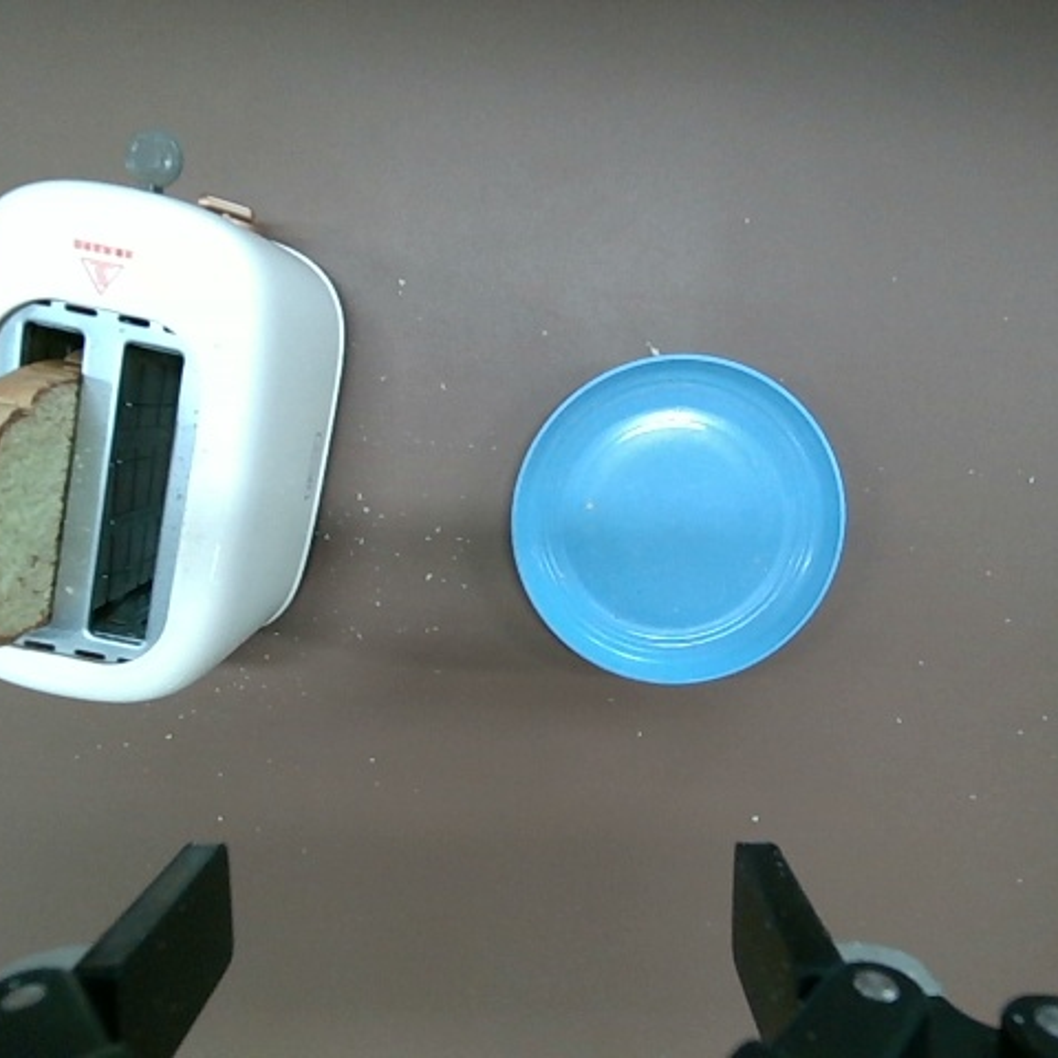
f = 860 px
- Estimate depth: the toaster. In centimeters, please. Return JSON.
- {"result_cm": 34.8}
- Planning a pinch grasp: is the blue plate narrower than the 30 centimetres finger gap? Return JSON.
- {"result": true}
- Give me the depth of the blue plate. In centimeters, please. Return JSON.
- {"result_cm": 52.1}
